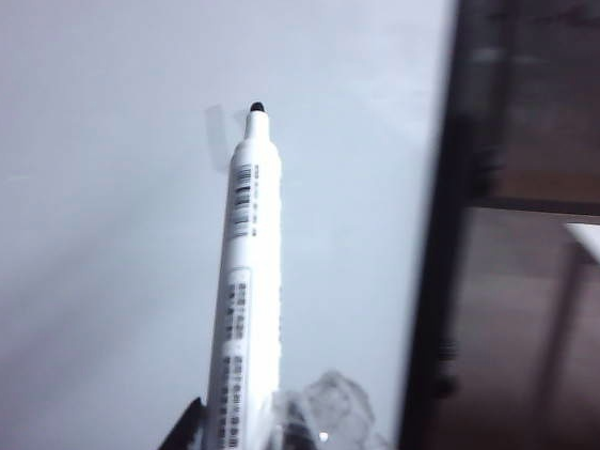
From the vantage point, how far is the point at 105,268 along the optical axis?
50.1 centimetres

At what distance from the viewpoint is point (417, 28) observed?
1.298 feet

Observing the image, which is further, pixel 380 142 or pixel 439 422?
pixel 439 422

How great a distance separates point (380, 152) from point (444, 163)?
0.057 meters

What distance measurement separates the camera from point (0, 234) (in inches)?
19.22

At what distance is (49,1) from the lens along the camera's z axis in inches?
15.56

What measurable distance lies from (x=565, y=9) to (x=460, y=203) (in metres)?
2.667

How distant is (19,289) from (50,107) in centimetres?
20.7

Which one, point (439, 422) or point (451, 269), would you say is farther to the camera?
point (439, 422)

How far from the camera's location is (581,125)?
2.744 metres

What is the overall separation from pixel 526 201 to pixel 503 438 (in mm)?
1838

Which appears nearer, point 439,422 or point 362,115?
point 362,115

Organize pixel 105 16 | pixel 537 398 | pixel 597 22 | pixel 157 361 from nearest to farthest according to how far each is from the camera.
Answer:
pixel 105 16 < pixel 157 361 < pixel 537 398 < pixel 597 22

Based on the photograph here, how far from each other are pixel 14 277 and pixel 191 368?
21.2 cm

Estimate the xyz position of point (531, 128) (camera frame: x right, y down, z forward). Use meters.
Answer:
(1.302, -0.542, 2.770)

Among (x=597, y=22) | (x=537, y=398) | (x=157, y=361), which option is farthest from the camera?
(x=597, y=22)

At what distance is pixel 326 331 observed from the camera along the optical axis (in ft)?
1.717

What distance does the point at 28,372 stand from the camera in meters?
0.561

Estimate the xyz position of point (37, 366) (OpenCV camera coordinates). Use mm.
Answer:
(-301, 162, 557)

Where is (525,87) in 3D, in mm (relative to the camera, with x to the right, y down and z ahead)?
(1237, -755, 2689)

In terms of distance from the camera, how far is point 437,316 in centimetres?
48.9

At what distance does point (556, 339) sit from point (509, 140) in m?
1.844

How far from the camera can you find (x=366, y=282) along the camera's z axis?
0.496 metres
